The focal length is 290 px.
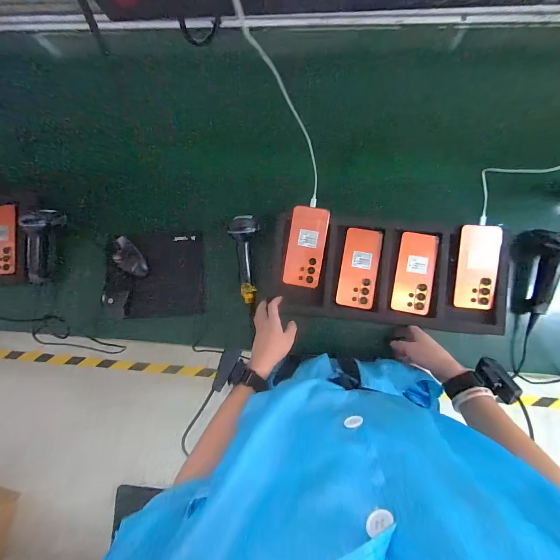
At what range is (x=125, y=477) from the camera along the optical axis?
153.6 centimetres

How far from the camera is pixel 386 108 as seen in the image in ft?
1.800

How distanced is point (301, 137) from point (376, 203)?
8.05 inches

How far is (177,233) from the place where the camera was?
678 millimetres

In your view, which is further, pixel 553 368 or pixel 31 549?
pixel 31 549

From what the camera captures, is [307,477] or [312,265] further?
[312,265]

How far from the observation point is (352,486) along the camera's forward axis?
22.9 cm

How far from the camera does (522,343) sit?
614 mm

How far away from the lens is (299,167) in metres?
0.610

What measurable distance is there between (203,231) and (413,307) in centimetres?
48.7

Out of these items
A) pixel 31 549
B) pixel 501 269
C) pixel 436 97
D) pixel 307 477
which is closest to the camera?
pixel 307 477

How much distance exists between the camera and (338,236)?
63.2 centimetres

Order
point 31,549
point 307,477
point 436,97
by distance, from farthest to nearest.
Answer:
point 31,549 > point 436,97 > point 307,477

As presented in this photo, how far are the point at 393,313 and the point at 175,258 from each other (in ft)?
1.650

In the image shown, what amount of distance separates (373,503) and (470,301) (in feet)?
1.706

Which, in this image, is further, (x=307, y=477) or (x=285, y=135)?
(x=285, y=135)

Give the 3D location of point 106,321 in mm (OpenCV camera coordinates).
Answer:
(-386, 93, 651)

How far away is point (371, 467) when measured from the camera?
0.242 meters

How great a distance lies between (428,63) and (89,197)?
73.3 centimetres

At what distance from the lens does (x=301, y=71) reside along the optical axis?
20.49 inches

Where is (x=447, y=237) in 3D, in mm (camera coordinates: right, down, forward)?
(348, -87, 608)

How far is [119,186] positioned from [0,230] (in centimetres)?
30.1

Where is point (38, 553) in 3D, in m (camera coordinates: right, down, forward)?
(-1.111, 1.259, 1.351)
